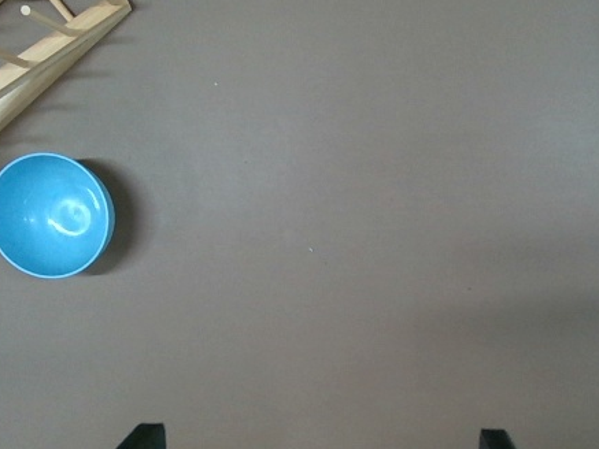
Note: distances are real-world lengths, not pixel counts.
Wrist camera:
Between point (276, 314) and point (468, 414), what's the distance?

25.9 cm

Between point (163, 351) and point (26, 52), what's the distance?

35.8 cm

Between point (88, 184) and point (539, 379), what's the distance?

56.5 cm

